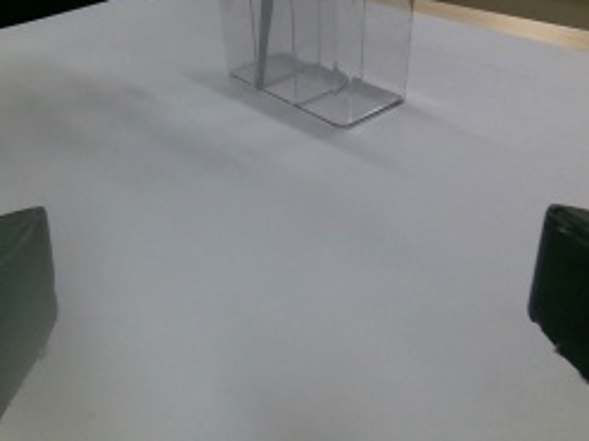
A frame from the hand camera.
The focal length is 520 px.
Compute the depth of the organizer at column 338, row 17 in camera coordinates.
27.3 centimeters
Tell me: the spot at column 98, row 197 or the spot at column 412, row 373, which is nearer the camera?
the spot at column 412, row 373
At what distance from the camera does the spot at column 257, row 110 appear?
34.0 centimeters
Compared with the spot at column 207, row 373, is the spot at column 587, row 141 farther from the camera?
yep
The spot at column 445, row 413 is further than the spot at column 542, row 280 by how much?
7.7 centimeters
